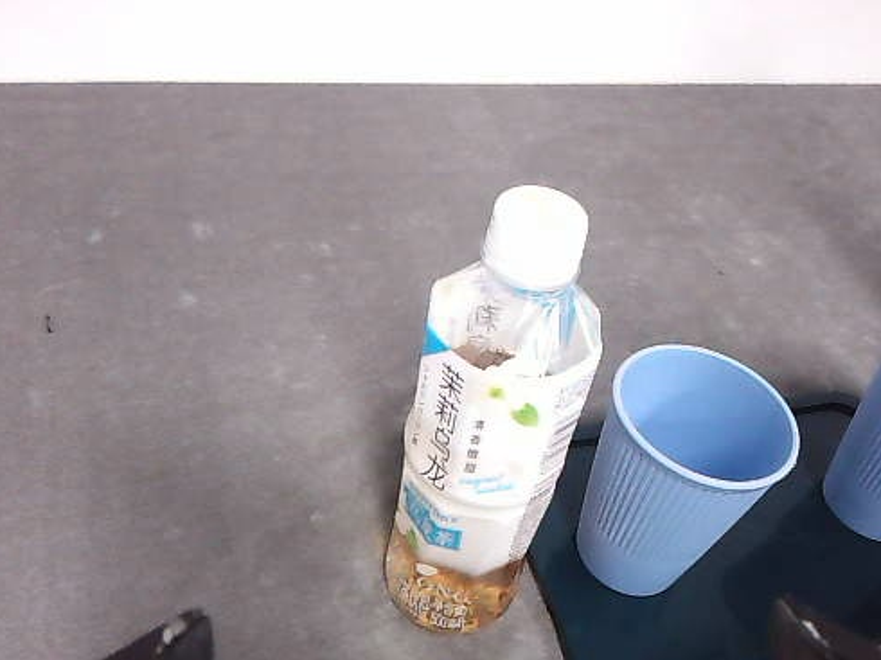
Any idea how wide the little pale amber tea at (489, 452) is? Measure in m. Answer in a sentence.
Answer: To grasp the little pale amber tea at (489, 452), the gripper must open about 0.059 m.
Which is the more distant of the little pale amber tea at (489, 452) and the tray at (714, 650)? Answer in a sentence.
Answer: Comparing the little pale amber tea at (489, 452) with the tray at (714, 650), the object at greater depth is the tray.
Give an estimate of the distance between the tray at (714, 650) and the little pale amber tea at (489, 452). Measure in m. Answer in a sentence.
Answer: In the real scene, the tray at (714, 650) and the little pale amber tea at (489, 452) are separated by 0.183 m, point to point.
